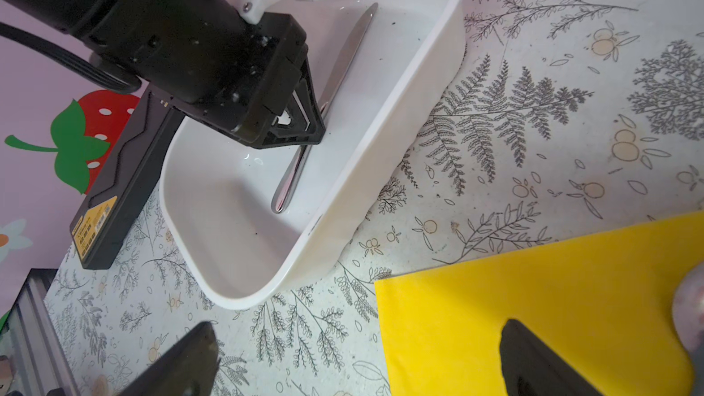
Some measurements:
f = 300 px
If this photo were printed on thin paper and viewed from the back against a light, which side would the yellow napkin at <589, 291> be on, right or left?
left
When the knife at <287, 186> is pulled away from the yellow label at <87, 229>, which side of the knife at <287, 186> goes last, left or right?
left
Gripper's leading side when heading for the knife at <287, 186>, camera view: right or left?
left
